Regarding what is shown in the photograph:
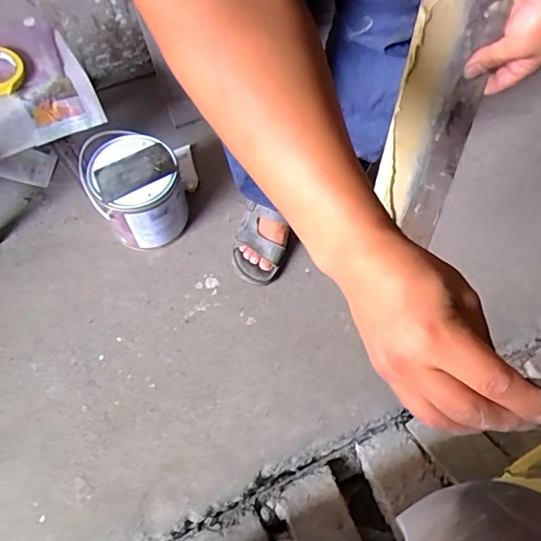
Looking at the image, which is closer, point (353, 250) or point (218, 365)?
point (353, 250)

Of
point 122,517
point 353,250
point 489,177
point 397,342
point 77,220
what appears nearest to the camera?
point 397,342

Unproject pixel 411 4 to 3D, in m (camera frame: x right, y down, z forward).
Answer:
(0.176, -0.331, 0.587)

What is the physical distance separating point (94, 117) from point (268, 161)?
24.16 inches

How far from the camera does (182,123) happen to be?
1.057 m

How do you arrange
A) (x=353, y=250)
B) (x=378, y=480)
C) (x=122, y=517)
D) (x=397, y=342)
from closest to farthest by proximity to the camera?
(x=397, y=342) < (x=353, y=250) < (x=122, y=517) < (x=378, y=480)

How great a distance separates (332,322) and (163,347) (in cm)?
31.7

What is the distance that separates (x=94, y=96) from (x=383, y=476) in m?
0.820

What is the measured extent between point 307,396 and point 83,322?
1.410 ft

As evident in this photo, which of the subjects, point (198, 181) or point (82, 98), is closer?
point (82, 98)

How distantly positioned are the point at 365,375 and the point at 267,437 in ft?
0.663

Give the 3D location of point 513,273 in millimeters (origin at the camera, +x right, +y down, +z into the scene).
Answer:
(501, 7, 970)

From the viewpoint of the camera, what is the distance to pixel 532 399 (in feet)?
0.809

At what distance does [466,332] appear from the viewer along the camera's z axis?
25.3 centimetres

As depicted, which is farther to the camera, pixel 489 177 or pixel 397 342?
pixel 489 177

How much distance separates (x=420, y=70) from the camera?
0.469 m

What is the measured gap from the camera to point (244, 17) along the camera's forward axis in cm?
26.8

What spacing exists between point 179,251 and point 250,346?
241 mm

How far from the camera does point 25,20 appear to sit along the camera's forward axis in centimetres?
88.7

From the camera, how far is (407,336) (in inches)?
10.16

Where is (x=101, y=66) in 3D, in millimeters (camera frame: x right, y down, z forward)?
(-381, -458, 1059)

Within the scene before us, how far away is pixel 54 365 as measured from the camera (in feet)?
2.769

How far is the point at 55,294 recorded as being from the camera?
0.875 metres
